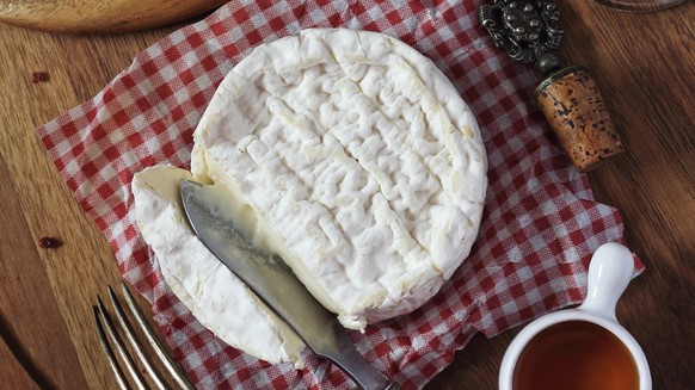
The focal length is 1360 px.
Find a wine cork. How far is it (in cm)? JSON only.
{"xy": [578, 117], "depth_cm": 49.5}
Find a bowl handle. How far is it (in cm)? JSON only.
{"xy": [608, 279], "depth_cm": 47.3}
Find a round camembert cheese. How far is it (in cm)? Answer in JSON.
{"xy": [342, 172], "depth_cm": 48.6}
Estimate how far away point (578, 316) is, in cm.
46.7
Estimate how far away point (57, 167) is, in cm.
50.5
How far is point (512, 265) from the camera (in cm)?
50.4
